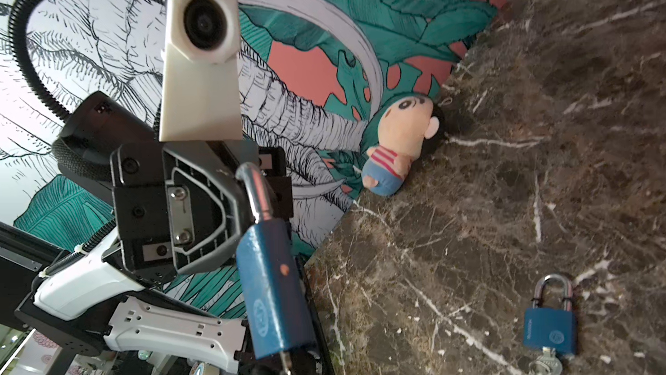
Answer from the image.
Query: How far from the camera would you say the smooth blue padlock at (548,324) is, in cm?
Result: 27.7 centimeters
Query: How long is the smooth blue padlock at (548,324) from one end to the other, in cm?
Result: 7.1 centimeters
